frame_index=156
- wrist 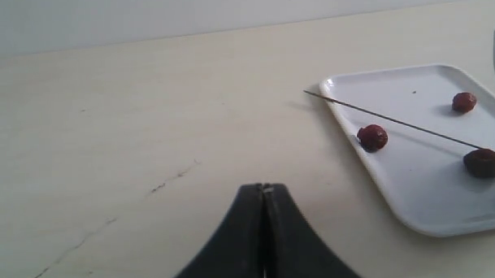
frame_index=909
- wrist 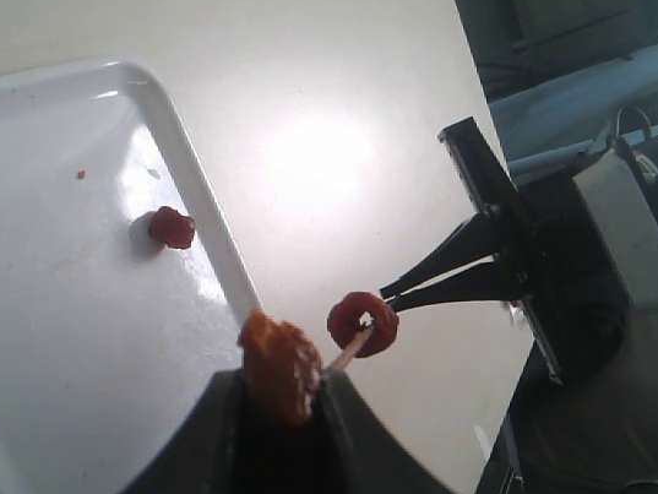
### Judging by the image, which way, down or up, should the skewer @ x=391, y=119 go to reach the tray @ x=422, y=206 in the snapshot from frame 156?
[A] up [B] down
B

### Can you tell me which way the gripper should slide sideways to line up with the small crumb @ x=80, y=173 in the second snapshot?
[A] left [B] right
A

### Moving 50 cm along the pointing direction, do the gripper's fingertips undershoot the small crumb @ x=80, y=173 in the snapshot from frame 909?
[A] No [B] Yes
A

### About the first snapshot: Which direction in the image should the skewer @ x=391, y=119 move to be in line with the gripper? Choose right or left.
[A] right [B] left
B

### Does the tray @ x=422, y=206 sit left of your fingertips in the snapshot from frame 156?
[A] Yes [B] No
B

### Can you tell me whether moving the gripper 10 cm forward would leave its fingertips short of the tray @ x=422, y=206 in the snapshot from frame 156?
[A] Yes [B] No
A

